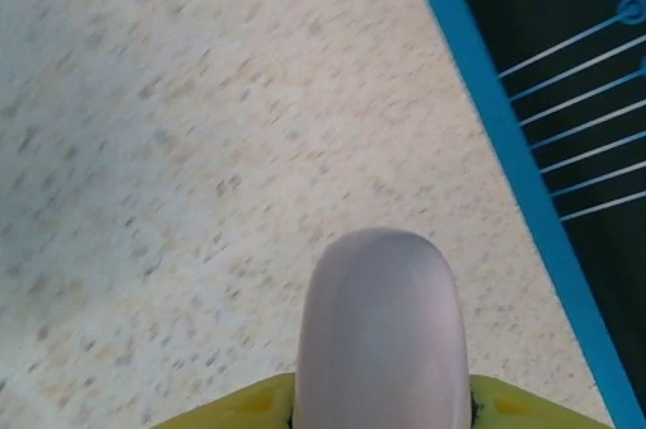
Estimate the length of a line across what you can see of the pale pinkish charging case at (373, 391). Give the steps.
Real size ≈ 2.1 cm
Endpoints: (295, 391), (469, 391)
Size in the image = 469 − 295 = 174 px
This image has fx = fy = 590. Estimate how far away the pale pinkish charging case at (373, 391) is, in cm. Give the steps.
Depth = focal length × real size ÷ size in the image = 590 × 2.1 ÷ 174 = 7.1 cm
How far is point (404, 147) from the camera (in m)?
0.29
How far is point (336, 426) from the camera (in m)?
0.07
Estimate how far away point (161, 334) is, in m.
0.17
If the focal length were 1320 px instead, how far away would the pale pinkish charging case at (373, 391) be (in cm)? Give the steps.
Depth = focal length × real size ÷ size in the image = 1320 × 2.1 ÷ 174 = 15.9 cm
